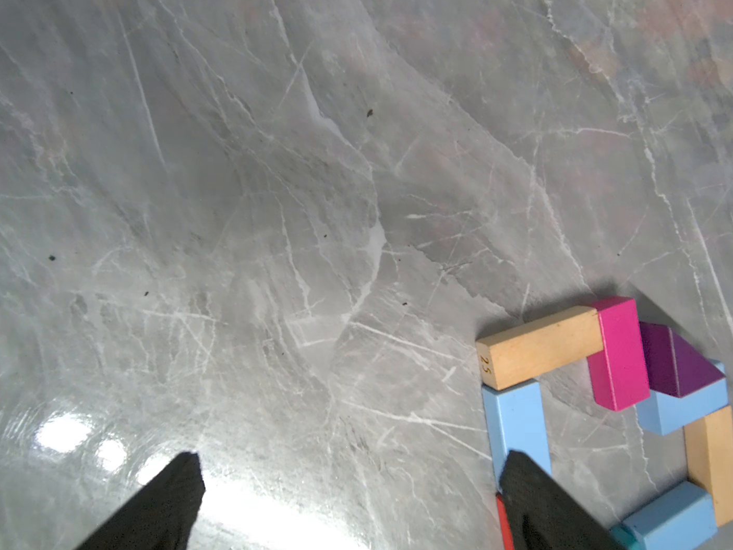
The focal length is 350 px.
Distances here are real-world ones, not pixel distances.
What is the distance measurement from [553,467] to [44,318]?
0.29m

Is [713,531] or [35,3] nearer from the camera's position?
[35,3]

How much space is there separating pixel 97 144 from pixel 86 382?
0.331 feet

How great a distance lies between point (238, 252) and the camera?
0.566ft

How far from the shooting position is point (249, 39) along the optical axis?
0.562 feet

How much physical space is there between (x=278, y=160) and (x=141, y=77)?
69 mm

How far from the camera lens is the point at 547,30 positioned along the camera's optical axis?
0.22m

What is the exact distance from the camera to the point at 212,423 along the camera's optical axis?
171mm

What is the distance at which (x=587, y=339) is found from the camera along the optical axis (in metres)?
0.21

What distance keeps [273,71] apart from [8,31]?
0.11 meters

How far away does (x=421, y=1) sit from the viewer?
0.639 ft

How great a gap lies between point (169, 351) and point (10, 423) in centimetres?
6.9

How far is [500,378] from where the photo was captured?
0.20m

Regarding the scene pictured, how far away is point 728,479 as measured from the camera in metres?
0.25

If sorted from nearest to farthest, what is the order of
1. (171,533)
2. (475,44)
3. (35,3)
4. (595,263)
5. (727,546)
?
1. (171,533)
2. (35,3)
3. (475,44)
4. (595,263)
5. (727,546)

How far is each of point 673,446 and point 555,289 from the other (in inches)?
5.75

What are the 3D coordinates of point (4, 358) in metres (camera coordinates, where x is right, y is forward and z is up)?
(-0.156, 0.149, -0.034)

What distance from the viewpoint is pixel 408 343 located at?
0.20m

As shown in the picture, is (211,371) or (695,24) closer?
(211,371)

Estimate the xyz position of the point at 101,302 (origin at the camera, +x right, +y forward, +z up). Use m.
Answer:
(-0.121, 0.158, -0.012)

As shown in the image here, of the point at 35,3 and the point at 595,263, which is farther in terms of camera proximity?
the point at 595,263

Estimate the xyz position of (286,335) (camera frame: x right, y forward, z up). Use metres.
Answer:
(-0.041, 0.180, -0.029)

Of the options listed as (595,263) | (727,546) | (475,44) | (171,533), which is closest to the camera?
(171,533)
